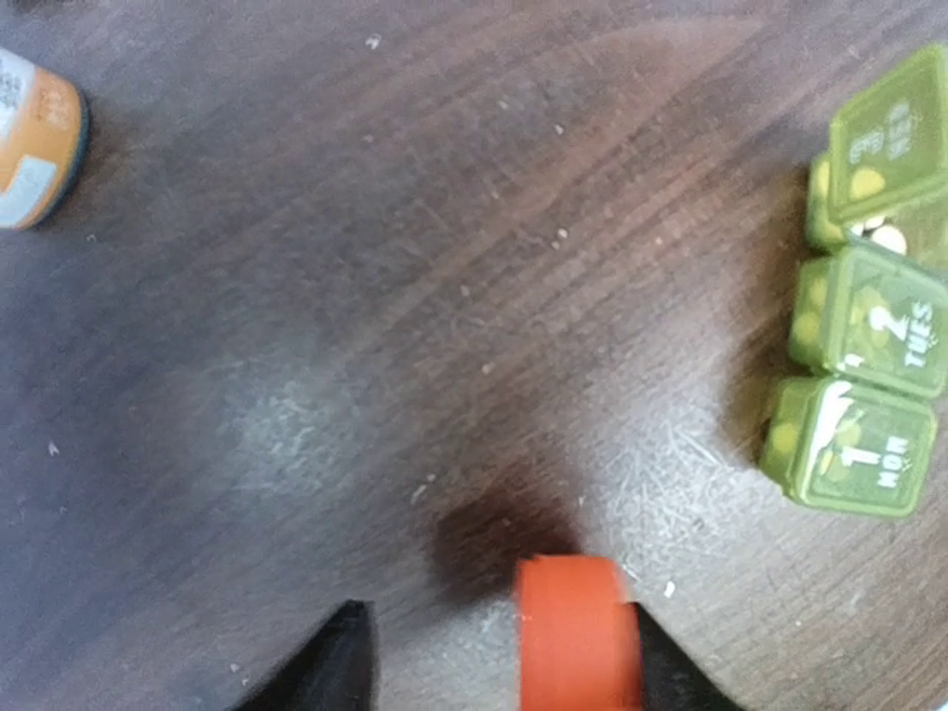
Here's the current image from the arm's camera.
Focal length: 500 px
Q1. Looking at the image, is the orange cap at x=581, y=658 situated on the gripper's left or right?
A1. right

